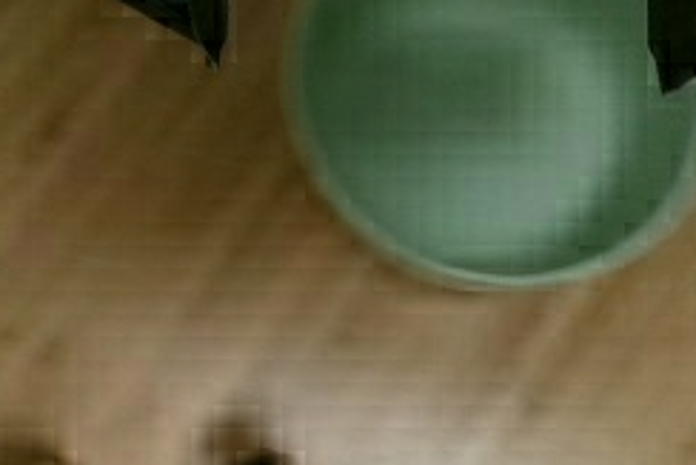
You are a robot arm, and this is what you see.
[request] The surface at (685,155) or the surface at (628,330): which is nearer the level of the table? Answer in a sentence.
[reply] The surface at (628,330) is lower.
